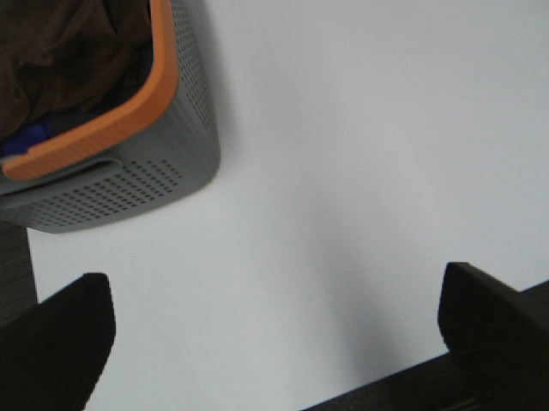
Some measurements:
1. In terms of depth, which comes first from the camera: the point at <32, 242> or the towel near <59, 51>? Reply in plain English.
The towel near <59, 51> is closest.
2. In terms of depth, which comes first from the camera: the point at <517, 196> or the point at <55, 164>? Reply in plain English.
The point at <55, 164> is closest.
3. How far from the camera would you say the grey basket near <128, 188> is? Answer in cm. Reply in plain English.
Looks like 40.9 centimeters.
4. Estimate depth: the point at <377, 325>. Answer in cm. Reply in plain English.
It's roughly 40.6 centimeters from the lens.
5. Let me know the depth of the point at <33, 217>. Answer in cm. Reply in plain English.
42.2 centimeters from the camera.
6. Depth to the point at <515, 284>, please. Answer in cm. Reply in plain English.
Maybe 39.9 centimeters.
